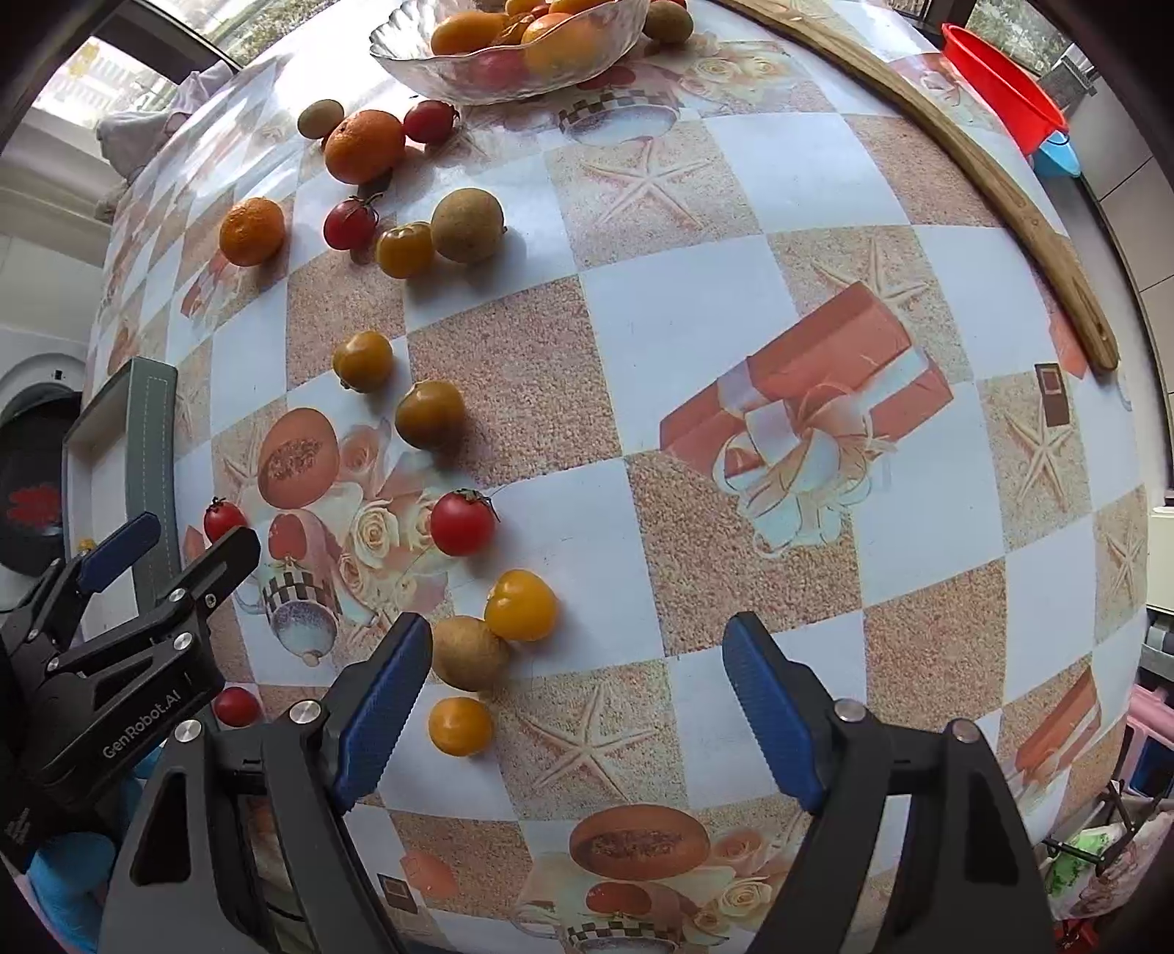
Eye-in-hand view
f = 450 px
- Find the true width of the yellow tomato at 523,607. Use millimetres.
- 20 millimetres.
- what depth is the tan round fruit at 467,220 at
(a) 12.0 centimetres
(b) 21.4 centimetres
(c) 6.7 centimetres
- a
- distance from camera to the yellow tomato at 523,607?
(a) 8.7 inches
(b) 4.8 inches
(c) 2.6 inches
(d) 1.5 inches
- b
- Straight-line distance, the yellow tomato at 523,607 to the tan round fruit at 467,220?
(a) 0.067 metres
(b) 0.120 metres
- b
